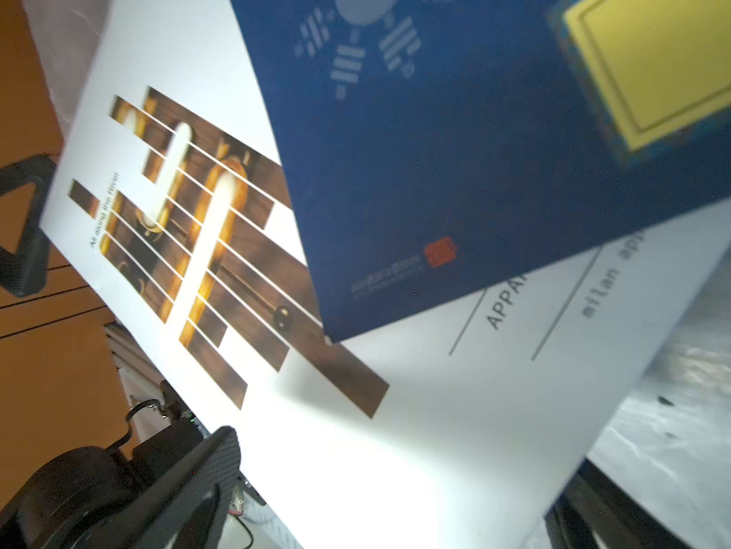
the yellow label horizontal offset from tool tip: 0.064 metres to the right
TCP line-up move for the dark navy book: 0.028 metres to the right and 0.080 metres up
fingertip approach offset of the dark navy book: 0.021 metres
